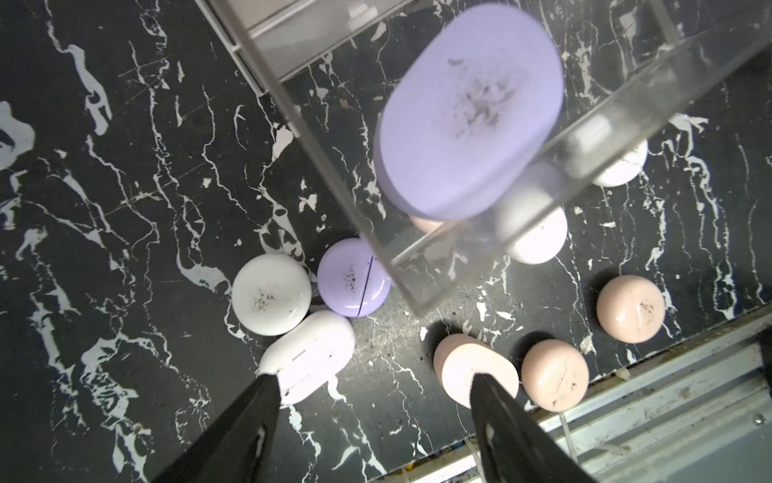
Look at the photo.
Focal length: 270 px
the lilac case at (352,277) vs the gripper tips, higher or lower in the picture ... Higher.
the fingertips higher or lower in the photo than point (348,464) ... Higher.
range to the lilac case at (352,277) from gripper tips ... 8.6 cm.
